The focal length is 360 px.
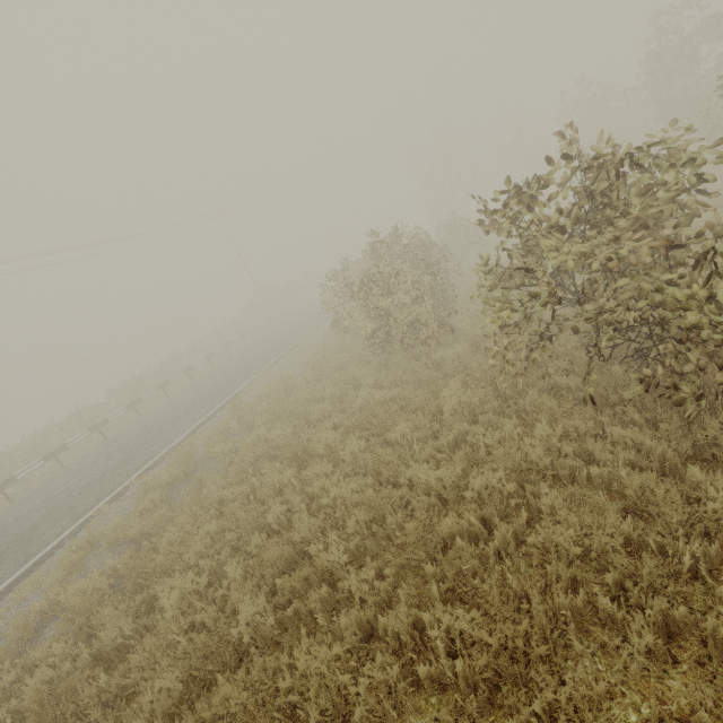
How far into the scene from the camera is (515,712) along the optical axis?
9.43 feet

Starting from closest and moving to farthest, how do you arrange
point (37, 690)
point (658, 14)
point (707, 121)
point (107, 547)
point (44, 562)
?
point (37, 690) < point (107, 547) < point (44, 562) < point (707, 121) < point (658, 14)

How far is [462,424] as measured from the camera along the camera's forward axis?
6070 millimetres

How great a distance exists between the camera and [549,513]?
3.79 m

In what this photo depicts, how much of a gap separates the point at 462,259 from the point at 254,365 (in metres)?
13.2

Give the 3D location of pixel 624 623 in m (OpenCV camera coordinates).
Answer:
(2.15, 2.14, 2.96)

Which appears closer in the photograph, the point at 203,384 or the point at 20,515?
the point at 20,515

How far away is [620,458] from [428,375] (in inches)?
168

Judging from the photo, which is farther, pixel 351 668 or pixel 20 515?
pixel 20 515

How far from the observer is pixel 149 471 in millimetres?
10812

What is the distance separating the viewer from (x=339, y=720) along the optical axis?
3314 mm

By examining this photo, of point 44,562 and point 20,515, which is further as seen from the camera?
point 20,515

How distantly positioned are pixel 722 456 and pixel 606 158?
3.62 m

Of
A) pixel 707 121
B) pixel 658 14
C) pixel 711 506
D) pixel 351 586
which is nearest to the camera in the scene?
pixel 711 506

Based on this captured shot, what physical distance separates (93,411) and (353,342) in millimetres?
16631

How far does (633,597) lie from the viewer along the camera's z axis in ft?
9.95

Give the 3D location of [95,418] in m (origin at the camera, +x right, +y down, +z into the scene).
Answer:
(-15.21, 3.26, 20.67)

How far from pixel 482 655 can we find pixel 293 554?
285cm

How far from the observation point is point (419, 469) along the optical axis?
5500 mm

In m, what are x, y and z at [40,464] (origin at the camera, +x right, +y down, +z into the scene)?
(-13.05, 4.20, 14.68)

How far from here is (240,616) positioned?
4.11 meters

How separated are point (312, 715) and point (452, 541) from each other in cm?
220
